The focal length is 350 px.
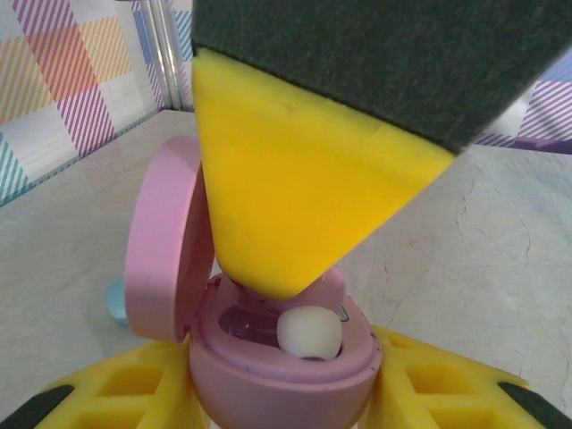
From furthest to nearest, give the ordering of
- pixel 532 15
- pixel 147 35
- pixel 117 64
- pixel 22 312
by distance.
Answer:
pixel 147 35 → pixel 117 64 → pixel 22 312 → pixel 532 15

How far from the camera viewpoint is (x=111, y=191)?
45.0cm

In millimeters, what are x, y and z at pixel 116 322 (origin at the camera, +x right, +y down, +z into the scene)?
(-135, 88, 287)

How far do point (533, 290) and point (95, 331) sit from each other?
1.208 feet

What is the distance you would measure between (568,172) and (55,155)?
71.3cm

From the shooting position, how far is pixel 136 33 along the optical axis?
0.630m

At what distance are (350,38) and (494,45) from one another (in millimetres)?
15

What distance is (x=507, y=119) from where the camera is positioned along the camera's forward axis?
563mm

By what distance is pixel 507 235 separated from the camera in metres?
0.356

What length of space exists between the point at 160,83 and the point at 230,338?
74.3 centimetres

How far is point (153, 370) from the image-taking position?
2.65 inches

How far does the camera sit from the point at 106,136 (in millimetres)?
603

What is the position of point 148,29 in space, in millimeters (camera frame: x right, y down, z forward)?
(-246, -345, 646)

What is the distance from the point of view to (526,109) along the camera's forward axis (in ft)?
1.791

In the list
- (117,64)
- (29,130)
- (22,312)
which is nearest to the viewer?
(22,312)

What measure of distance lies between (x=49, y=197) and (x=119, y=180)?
86mm

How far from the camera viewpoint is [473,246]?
34.5 cm

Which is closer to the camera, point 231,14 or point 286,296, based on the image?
point 231,14

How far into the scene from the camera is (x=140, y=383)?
68 mm

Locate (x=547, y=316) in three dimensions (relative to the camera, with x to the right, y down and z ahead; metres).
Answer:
(0.212, 0.081, 0.277)

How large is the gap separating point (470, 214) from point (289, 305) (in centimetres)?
37.9

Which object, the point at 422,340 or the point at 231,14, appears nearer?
the point at 231,14

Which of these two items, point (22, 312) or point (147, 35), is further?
point (147, 35)
